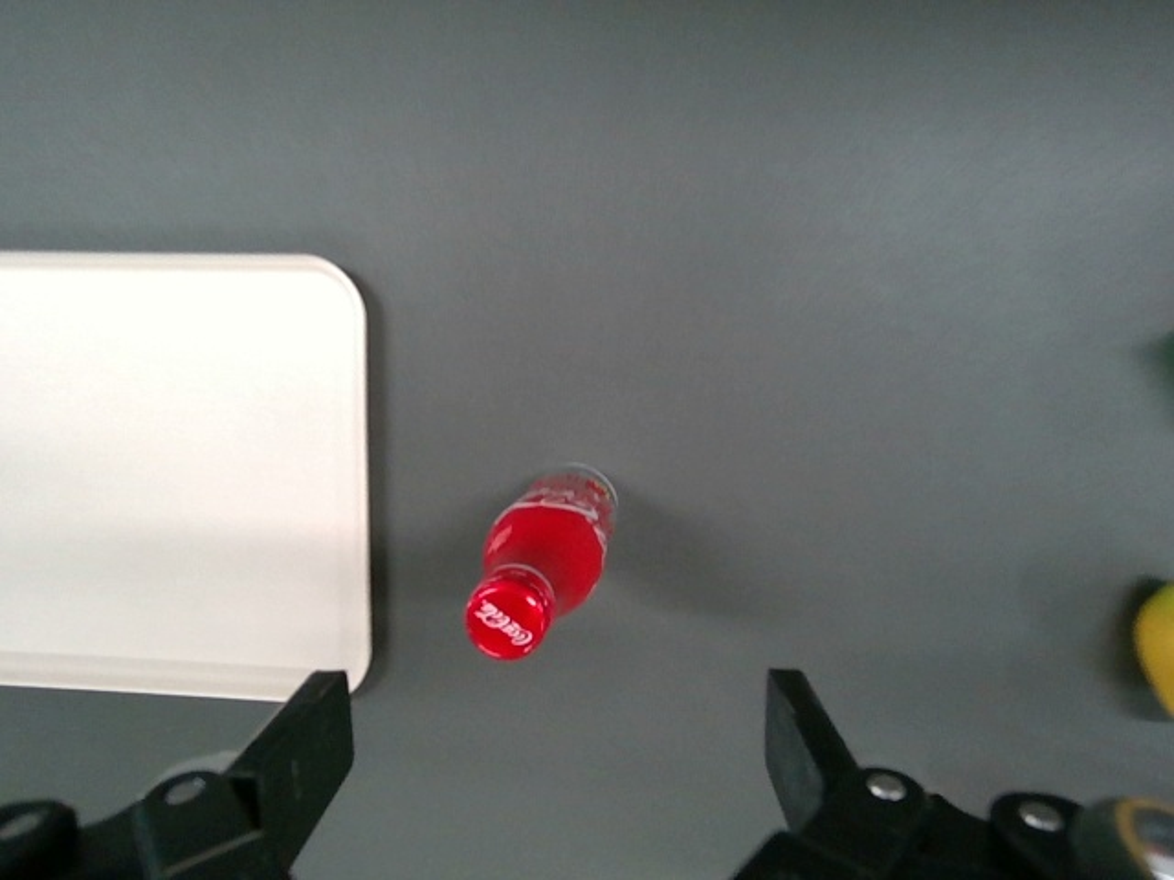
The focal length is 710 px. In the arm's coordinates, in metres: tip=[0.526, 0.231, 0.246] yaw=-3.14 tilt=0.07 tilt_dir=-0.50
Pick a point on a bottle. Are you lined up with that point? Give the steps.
Bottle: at (543, 554)
Where the gripper would land: (599, 525)
Error right in the image: about -0.018 m
Error up in the image: about -0.001 m
Image right, in the arm's axes = (cos(yaw), sin(yaw)) = (cos(-3.14), sin(-3.14)) = (-1.000, -0.002)
Image up, in the arm's axes = (-sin(yaw), cos(yaw)) = (0.002, -1.000)
Move = error right * image right + error up * image up = -0.018 * (-1.000, -0.002) + (-0.001) * (0.002, -1.000) = (0.018, 0.001) m
Target = tip + move = (0.526, 0.231) + (0.018, 0.001) = (0.544, 0.232) m
Length of the move = sqrt(0.018^2 + 0.001^2) = 0.018 m
Lined up (within 0.02 m)? 0.018 < 0.02, so yes
